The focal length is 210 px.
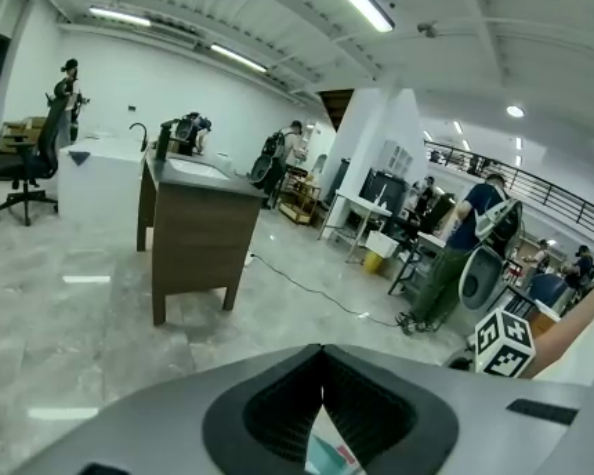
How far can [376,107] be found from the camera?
2.716 m

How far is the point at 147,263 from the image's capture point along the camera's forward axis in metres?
1.303

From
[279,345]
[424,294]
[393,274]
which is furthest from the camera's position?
[393,274]

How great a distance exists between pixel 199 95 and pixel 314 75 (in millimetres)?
2440

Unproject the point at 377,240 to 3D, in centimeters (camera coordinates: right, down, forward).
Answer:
(98.2, 3.8, 243.2)

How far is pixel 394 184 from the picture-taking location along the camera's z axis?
9.540 ft

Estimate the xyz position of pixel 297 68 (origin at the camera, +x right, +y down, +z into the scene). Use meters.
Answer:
(-0.046, -3.364, 3.539)

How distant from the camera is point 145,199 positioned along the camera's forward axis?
1.252 metres

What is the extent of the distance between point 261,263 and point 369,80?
3.323 meters

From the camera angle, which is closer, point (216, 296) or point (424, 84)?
point (216, 296)

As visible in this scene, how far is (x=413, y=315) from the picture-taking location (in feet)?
5.460

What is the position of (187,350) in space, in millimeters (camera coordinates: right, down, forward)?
(-531, 529, 872)

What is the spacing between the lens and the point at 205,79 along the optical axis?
370.3 cm

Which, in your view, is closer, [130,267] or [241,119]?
[130,267]

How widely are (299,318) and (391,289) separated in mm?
1302

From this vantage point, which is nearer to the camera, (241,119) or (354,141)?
(354,141)

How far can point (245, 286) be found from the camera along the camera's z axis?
4.872 ft

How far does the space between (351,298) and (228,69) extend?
4961 millimetres

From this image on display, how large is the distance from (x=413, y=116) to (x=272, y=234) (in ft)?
14.039

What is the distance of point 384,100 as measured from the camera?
2.618 meters

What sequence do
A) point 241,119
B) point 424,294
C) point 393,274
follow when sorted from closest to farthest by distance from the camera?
point 424,294 < point 393,274 < point 241,119

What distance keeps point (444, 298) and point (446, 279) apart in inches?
8.70

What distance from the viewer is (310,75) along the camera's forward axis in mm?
3724
